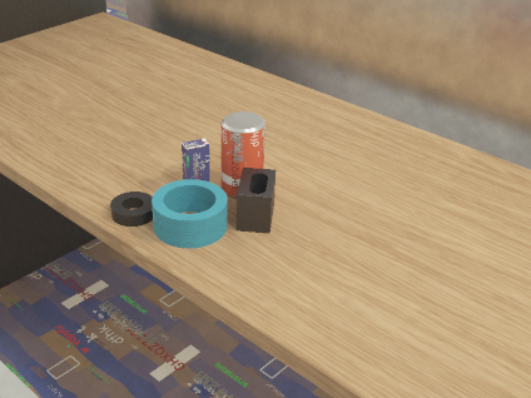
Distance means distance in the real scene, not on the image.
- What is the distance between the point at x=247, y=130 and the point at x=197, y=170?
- About 4.2 inches
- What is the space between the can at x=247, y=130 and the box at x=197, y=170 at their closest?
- About 0.8 inches
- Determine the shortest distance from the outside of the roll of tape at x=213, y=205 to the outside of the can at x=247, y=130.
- About 1.6 inches
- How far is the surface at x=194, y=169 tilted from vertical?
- About 0 deg
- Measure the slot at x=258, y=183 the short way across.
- About 1.0 inches
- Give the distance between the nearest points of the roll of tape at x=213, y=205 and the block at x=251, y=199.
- About 0.6 inches
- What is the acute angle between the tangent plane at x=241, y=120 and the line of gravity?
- About 90 deg
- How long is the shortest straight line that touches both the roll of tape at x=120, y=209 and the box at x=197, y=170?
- About 2.2 inches
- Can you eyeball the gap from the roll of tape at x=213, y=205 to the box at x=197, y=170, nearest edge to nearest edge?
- About 0.8 inches
